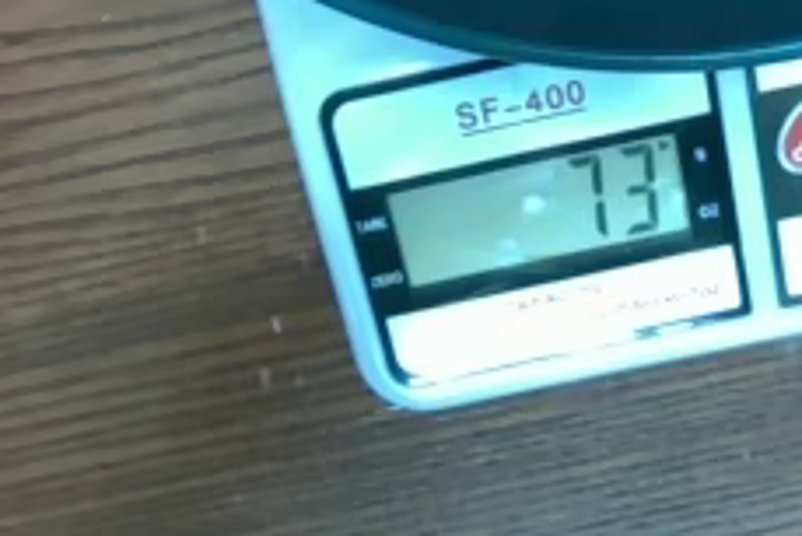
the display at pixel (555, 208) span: 52 mm
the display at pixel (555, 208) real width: 17 mm
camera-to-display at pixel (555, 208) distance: 205 mm
